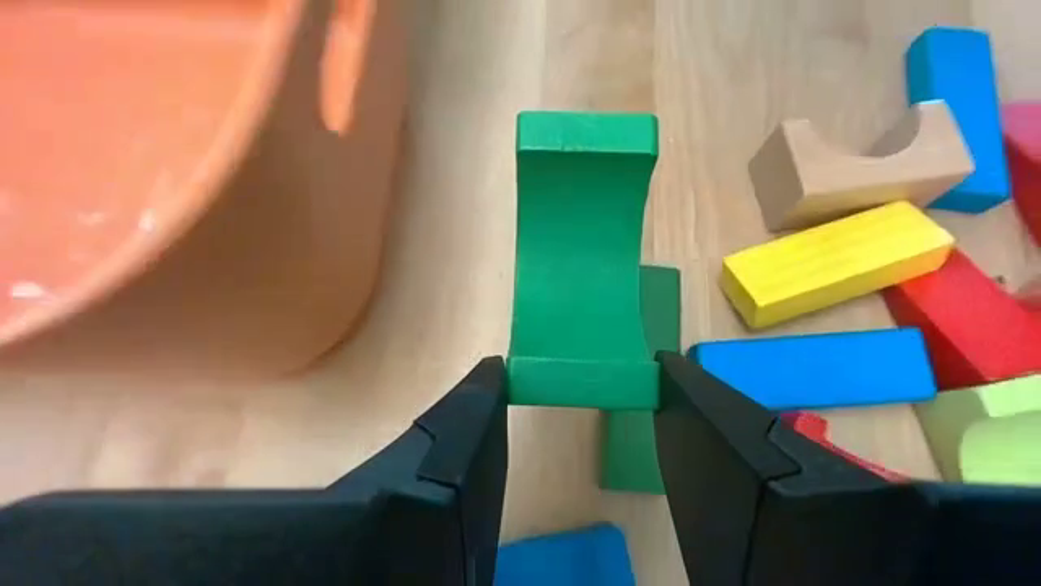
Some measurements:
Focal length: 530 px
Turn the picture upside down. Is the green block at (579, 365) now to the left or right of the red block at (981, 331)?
Right.

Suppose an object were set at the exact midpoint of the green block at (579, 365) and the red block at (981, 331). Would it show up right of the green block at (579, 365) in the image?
Yes.

